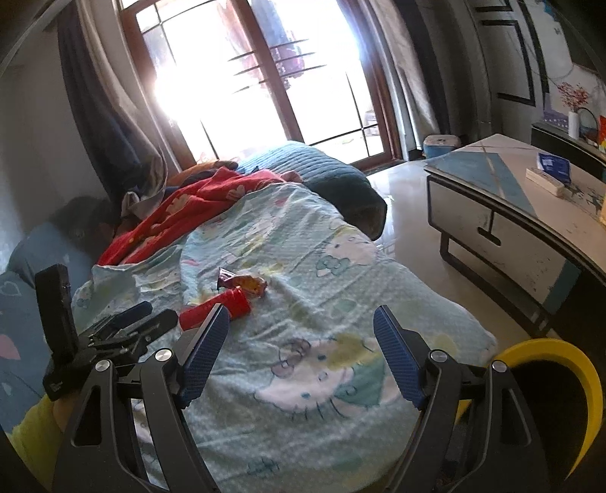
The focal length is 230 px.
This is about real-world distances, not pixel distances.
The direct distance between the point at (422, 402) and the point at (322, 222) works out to 33.0 cm.
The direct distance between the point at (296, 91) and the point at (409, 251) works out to 137.5 cm.
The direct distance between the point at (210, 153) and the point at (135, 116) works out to 65.2 cm.
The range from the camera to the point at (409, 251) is 104.6 cm.
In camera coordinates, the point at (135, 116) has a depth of 95.9 cm.
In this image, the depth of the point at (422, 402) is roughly 5.8 cm.
